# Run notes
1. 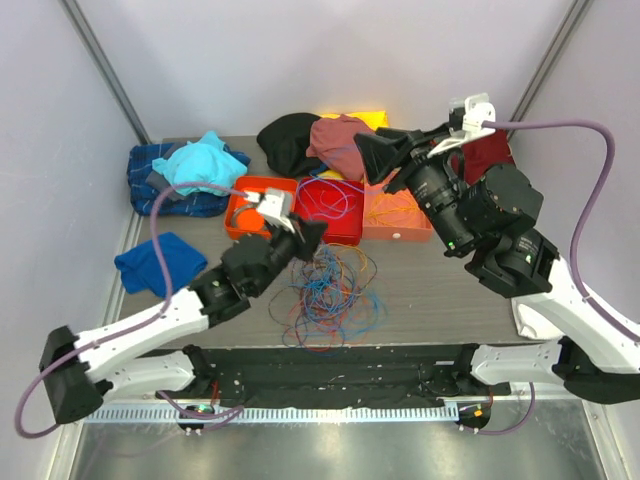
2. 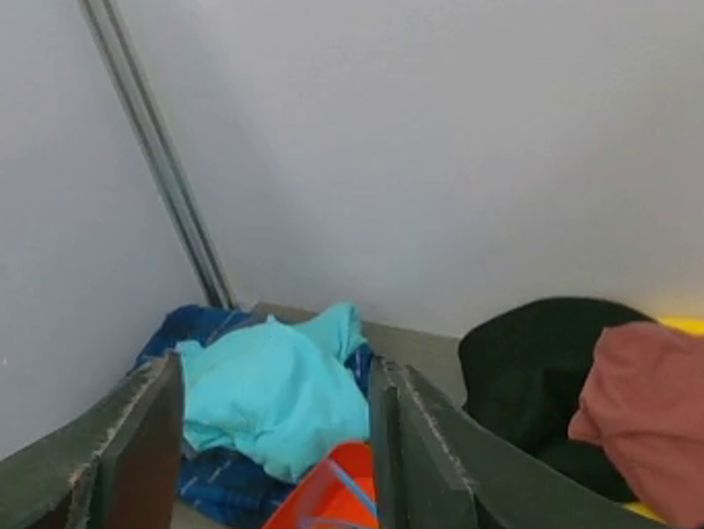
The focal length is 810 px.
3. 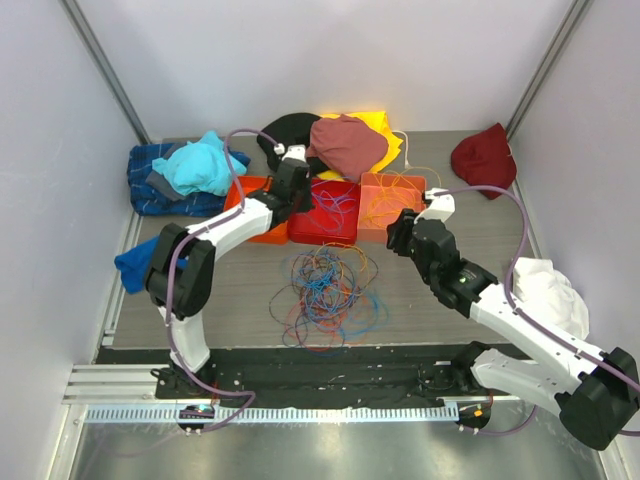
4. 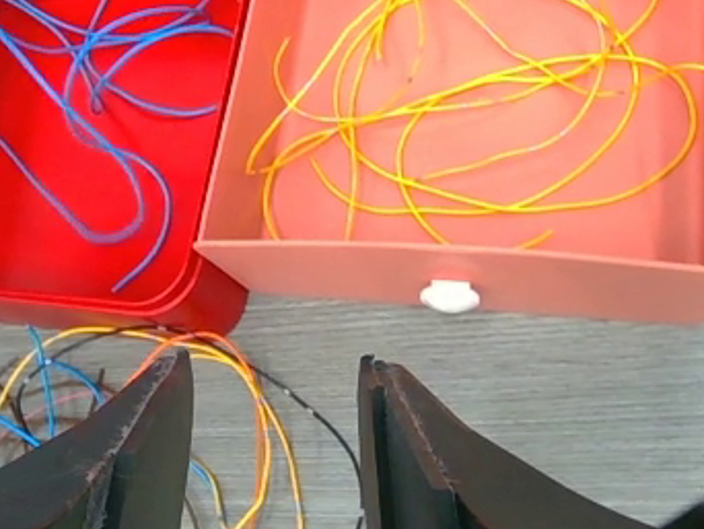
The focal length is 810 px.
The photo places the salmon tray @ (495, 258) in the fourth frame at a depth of 267 mm.
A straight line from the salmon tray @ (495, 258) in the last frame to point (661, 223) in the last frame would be 94 mm long.
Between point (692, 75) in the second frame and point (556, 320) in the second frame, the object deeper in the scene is point (556, 320) in the second frame.
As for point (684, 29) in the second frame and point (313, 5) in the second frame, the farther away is point (313, 5) in the second frame.
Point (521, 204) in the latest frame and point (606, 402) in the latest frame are 86 mm apart.
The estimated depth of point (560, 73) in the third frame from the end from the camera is 687 mm.
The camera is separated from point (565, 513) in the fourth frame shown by 79 mm.
